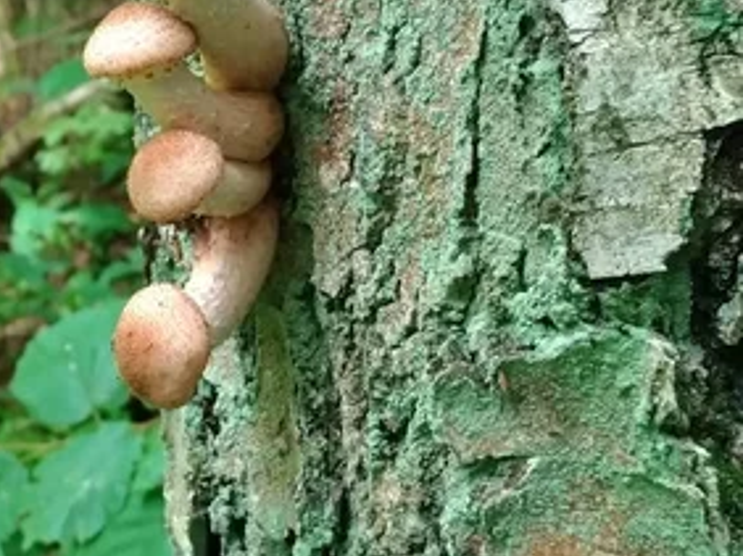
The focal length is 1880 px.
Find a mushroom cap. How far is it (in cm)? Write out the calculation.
Pixel: (162, 346)
Endpoints: (159, 283), (164, 407)
Size in pixels = sqrt((164 - 159)^2 + (407 - 283)^2) = 124 px
True size: about 2.8 cm
Depth = focal length * true size / size in pixels = 1880 * 2.8 / 124 = 42.5 cm
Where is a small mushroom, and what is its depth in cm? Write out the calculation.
Pixel: (196, 309)
Endpoints: (133, 388), (275, 206)
Size in pixels = sqrt((275 - 133)^2 + (388 - 206)^2) = 231 px
True size: about 5.3 cm
Depth = focal length * true size / size in pixels = 1880 * 5.3 / 231 = 43.1 cm
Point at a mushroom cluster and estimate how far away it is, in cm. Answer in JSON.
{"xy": [196, 122], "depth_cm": 45.5}
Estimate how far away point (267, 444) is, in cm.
50.9
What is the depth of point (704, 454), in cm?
41.5
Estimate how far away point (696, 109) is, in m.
0.406
